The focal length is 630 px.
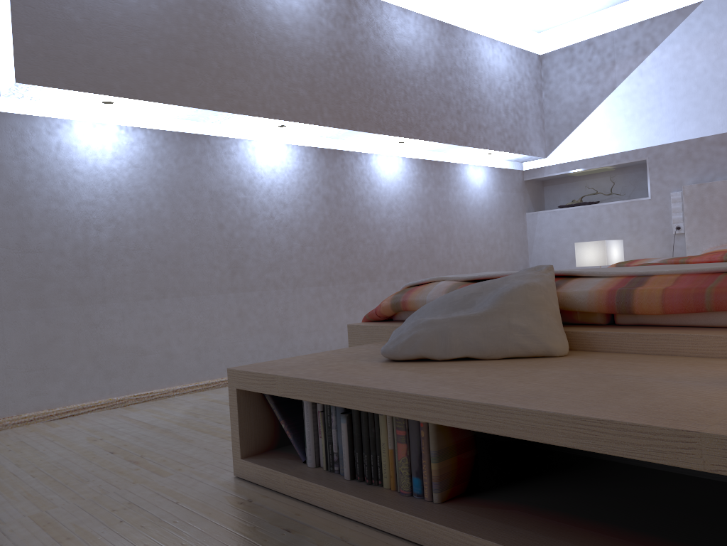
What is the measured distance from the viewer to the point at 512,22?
4818mm

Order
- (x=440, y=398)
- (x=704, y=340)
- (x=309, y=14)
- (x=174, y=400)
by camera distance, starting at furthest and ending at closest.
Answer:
(x=309, y=14) → (x=174, y=400) → (x=704, y=340) → (x=440, y=398)

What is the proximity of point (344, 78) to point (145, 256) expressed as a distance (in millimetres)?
1529

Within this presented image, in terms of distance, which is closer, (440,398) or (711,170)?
(440,398)

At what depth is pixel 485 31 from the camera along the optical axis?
459cm

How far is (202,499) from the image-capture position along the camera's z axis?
1.60m

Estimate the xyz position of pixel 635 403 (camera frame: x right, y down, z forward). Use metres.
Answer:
(0.45, 0.22, 1.05)

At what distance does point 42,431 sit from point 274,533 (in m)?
1.55

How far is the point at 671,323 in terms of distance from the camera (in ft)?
5.34

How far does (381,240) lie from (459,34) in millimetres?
1574

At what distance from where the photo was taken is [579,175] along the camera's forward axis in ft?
16.7

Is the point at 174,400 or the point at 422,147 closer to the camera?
the point at 174,400

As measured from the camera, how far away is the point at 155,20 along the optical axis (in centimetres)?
286

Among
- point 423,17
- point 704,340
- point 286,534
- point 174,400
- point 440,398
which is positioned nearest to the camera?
point 440,398

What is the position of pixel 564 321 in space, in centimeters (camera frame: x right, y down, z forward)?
(59, 14, 185)

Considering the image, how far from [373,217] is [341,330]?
77cm

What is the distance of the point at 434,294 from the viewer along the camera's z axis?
7.11 ft

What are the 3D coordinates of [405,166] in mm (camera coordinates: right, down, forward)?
(287, -727, 4281)

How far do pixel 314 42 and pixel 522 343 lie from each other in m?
2.48

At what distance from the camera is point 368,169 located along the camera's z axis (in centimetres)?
404

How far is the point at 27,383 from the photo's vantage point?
2.65m

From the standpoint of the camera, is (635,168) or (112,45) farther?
(635,168)

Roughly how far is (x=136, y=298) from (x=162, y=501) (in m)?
1.55
